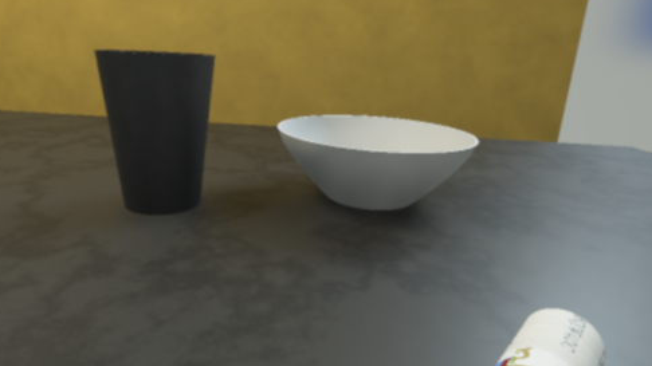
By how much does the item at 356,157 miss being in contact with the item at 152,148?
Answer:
51 mm.
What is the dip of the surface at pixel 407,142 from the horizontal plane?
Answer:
55°.
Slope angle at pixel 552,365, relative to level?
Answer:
9°.
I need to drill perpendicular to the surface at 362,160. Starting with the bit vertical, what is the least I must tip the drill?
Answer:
65°.
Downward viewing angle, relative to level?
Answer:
17°.
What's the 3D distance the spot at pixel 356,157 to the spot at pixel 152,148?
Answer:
127 mm.
